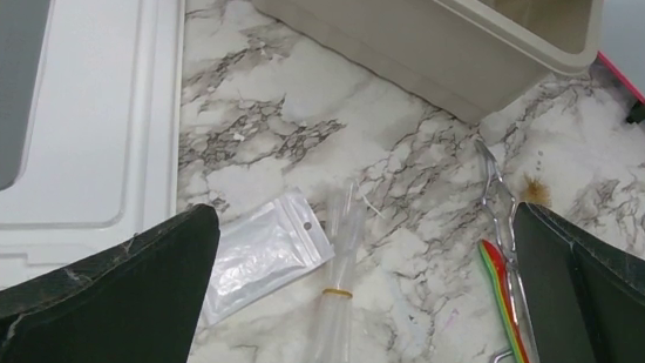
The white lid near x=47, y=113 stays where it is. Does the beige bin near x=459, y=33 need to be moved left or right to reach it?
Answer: left
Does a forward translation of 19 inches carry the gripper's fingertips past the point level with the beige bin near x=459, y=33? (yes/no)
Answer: Yes.
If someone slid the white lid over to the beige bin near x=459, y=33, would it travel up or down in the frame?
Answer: up
